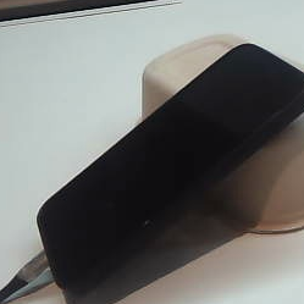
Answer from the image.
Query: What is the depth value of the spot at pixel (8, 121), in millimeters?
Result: approx. 481 mm
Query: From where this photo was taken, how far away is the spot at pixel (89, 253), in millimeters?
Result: approx. 281 mm
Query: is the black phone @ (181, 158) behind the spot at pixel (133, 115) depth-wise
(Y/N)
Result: N
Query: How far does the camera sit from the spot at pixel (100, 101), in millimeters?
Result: approx. 472 mm
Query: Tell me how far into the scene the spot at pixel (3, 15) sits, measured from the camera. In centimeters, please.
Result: approx. 73.3 cm
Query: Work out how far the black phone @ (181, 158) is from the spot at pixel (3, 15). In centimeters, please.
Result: approx. 52.2 cm
